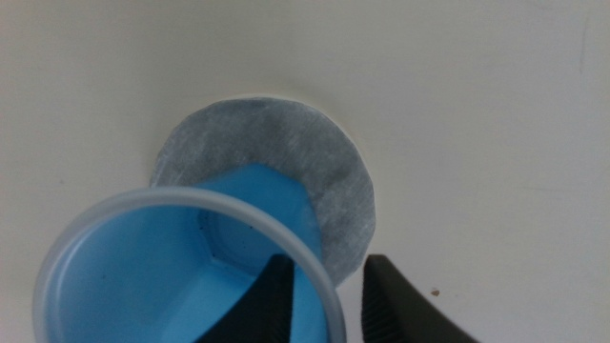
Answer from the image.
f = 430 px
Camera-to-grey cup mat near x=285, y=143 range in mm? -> 169 millimeters
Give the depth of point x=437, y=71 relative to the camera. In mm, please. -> 162 millimeters
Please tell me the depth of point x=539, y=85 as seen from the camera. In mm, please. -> 160 millimeters
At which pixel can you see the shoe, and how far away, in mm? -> I don't see a shoe.
